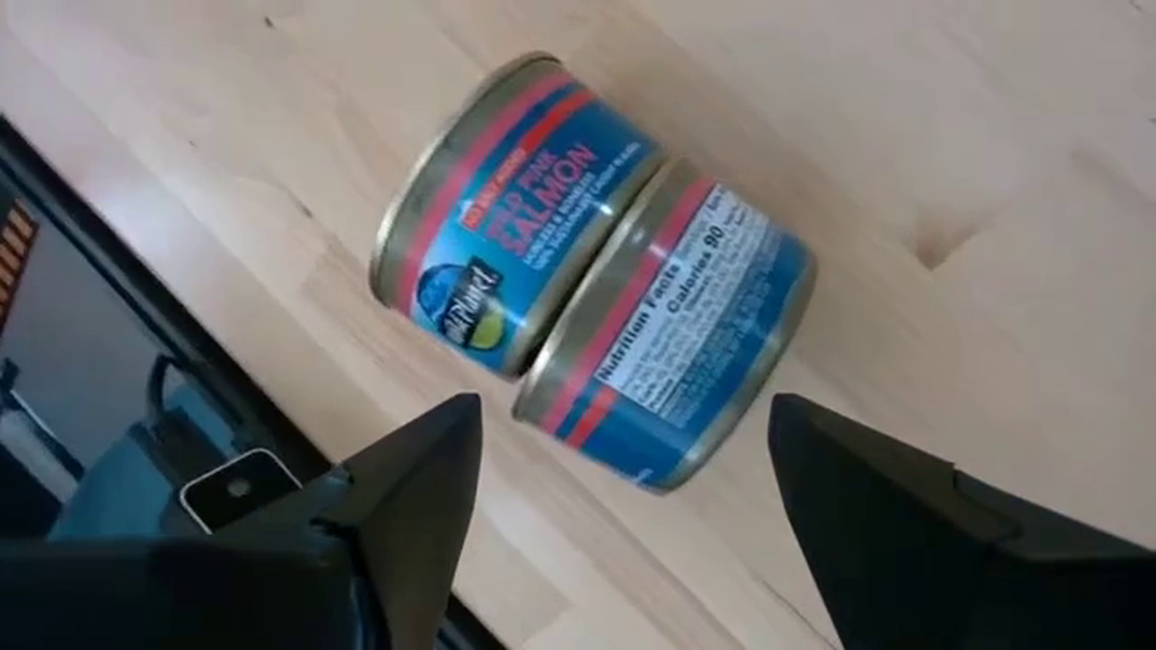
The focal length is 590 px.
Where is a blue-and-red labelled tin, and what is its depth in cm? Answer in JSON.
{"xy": [539, 163], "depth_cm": 13.3}
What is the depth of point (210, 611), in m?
0.04
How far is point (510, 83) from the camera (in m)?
0.14
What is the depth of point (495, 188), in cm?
13.2
